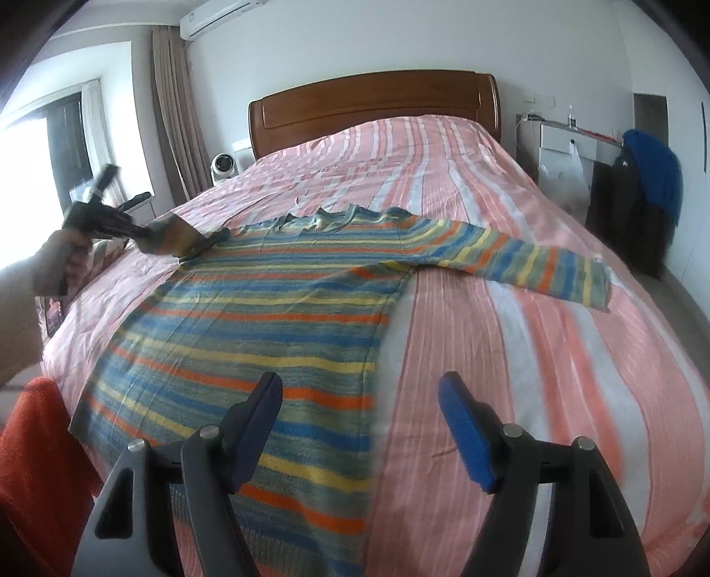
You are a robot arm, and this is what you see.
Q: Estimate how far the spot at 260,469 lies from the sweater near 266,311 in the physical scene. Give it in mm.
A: 159 mm.
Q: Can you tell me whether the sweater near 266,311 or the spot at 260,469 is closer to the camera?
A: The spot at 260,469.
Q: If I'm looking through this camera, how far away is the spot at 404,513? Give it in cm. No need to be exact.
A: 12 cm.
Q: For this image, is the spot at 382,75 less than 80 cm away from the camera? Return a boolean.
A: False
